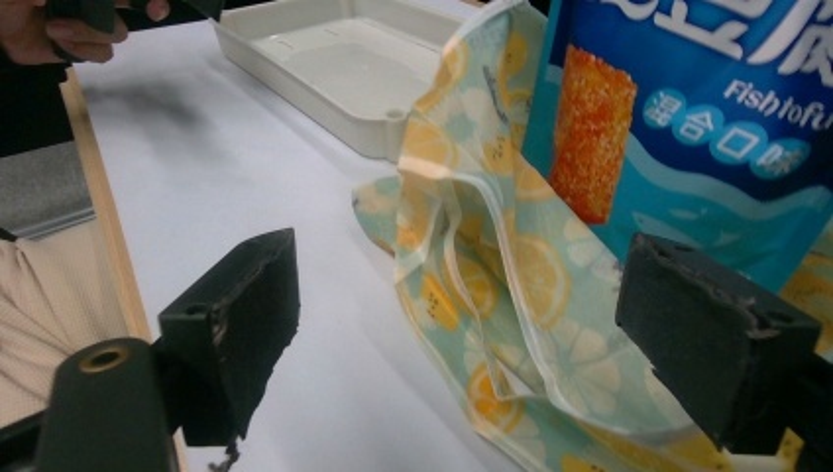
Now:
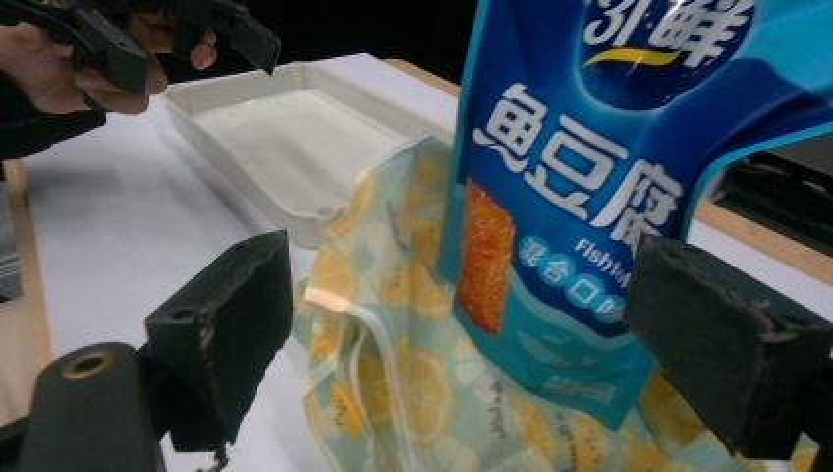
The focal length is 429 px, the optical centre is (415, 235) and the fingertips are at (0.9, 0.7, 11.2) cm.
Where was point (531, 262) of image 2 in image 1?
[661, 122]
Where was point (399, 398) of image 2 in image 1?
[514, 272]
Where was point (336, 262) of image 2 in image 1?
[429, 133]
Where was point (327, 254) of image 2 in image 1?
[417, 126]
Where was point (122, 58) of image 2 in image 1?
out of view
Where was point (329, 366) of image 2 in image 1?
[418, 257]
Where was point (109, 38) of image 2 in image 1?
out of view
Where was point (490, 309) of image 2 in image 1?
[597, 194]
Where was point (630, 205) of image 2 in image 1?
[814, 21]
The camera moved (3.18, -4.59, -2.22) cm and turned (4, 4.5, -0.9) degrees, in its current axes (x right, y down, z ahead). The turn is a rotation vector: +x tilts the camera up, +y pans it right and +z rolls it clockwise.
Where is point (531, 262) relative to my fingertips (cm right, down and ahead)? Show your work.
Match in image 1: (661, 122)
Lens distortion: small
Corrected for the turn = (661, 122) rotated by (-4, -4.5, 0.9) degrees = (616, 161)
Shift in y = 161 - 262 = -101 px
Pixels from centre = 161 - 235 = -74 px
Depth = (focal length * move down - pixels from centre * move ahead) / shift = (429 * (-4.59) - (-74) * (-2.22)) / (-101) = (-1969.11 - 164.28) / (-101) = -2133.39 / (-101) = 21.1 cm
Right of the camera = (x - centre x) * depth / focal length = (531 - 415) * 21.1 / 429 = 5.7 cm
Down from the camera = (y - centre y) * depth / focal length = (262 - 235) * 21.1 / 429 = 1.3 cm
Offset = (right, down, depth) - fingertips = (5.7, 1.3, 21.1) - (0.9, 0.7, 11.2) = (4.8, 0.6, 9.9) cm
Between the fingers? no
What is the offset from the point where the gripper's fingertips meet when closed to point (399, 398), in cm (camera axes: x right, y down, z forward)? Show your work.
Match in image 1: (514, 272)
Lens distortion: small
Corrected for the turn = (514, 272) rotated by (-4, -4.5, 0.9) degrees = (479, 303)
Shift in y = 303 - 398 = -95 px
Pixels from centre = 303 - 235 = 68 px
Depth = (focal length * move down - pixels from centre * move ahead) / shift = (429 * (-4.59) - 68 * (-2.22)) / (-95) = (-1969.11 - (-150.96)) / (-95) = -1818.15 / (-95) = 19.1 cm
Right of the camera = (x - centre x) * depth / focal length = (399 - 415) * 19.1 / 429 = -0.7 cm
Down from the camera = (y - centre y) * depth / focal length = (398 - 235) * 19.1 / 429 = 7.3 cm
Offset = (right, down, depth) - fingertips = (-0.7, 7.3, 19.1) - (0.9, 0.7, 11.2) = (-1.6, 6.6, 7.9) cm
Between the fingers? no
